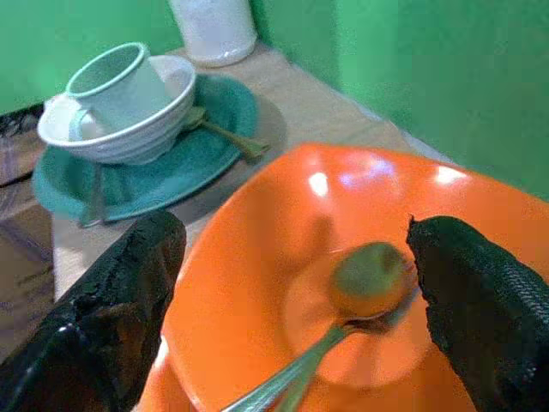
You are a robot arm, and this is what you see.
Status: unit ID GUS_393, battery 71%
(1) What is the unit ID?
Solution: GUS_393
(2) Work out how far the green-handled spoon located at column 344, row 314 is from the camera's viewpoint. Report lengths in cm. A rough figure will do. Answer in JSON.
Solution: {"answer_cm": 20}
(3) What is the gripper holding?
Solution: Nothing; its fingers are open
(4) Is the spot at column 205, row 254 out past 40 cm from the camera? Answer in JSON.
Solution: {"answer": false}
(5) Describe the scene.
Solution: A large orange bowl with cutlery in it sits in front of the open black gripper fingers. Behind it, a pale green cup rests in a white bowl on a teal plate, with more cutlery on the plate. A white container stands further back, near a green wall.
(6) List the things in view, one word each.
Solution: Bowls, cup, plate, cutlery, container, wall, gripper
